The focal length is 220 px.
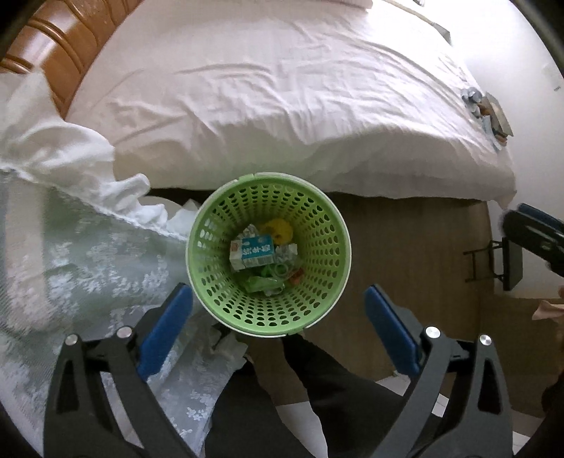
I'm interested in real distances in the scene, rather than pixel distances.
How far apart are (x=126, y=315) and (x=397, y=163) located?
645 mm

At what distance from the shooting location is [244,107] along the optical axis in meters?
0.389

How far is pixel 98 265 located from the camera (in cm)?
17.7

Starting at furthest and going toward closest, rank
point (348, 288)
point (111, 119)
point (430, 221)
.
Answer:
point (430, 221), point (348, 288), point (111, 119)

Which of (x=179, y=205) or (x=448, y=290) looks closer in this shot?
(x=179, y=205)

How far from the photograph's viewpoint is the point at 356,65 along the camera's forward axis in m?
0.457

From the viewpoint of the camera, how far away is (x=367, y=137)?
16.27 inches

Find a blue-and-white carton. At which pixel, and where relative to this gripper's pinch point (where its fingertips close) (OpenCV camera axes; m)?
(252,253), offset (-0.060, 0.019, 0.367)

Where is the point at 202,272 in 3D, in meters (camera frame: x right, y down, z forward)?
(-0.131, 0.072, 0.356)

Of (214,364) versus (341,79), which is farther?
(214,364)

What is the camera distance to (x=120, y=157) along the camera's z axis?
36.4 cm

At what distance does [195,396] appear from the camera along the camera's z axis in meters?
0.347

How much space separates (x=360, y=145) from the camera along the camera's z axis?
1.401ft

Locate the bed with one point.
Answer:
(282, 105)

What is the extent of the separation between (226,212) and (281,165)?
14.6cm

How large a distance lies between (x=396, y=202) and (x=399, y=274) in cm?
33.8

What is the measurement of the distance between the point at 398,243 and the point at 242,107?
0.859m

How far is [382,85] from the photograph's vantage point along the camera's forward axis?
45.1 centimetres

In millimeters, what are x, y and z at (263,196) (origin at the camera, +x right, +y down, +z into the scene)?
(-29, -67, 427)

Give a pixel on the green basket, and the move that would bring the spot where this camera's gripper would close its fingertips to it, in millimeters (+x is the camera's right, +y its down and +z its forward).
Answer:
(328, 225), offset (90, -43, 255)
